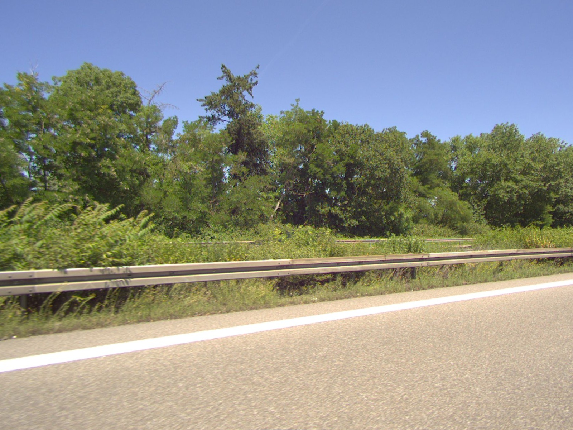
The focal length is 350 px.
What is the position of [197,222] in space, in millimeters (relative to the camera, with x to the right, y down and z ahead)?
(-8090, 686, 32143)

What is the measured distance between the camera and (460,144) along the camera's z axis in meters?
70.6

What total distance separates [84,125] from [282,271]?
26.0m

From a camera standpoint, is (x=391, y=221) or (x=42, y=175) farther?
(x=391, y=221)

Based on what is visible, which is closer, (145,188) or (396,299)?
(396,299)

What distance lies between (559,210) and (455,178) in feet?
71.9

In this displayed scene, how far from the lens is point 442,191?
4958cm

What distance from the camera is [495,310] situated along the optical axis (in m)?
5.87

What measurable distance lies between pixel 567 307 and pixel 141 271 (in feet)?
23.8

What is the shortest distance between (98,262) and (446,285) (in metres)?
7.09

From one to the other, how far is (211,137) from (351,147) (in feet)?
50.4

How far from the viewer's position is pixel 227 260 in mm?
7116

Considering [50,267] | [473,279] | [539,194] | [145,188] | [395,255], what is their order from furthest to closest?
[539,194] > [145,188] > [473,279] > [395,255] > [50,267]

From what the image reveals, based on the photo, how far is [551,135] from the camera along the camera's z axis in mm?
71014

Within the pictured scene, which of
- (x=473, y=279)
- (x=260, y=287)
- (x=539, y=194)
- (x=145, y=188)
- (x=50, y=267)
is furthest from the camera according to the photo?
(x=539, y=194)

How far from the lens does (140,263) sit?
557cm

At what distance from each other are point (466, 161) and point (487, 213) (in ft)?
28.8

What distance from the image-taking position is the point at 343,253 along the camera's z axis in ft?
25.5

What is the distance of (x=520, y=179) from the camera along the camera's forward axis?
177 feet

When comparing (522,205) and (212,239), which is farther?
(522,205)

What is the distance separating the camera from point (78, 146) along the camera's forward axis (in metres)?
26.8

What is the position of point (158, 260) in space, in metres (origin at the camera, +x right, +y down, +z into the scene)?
(-2.26, 0.77, 6.25)

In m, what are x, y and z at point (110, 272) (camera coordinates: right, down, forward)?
(-2.61, 0.82, 5.22)
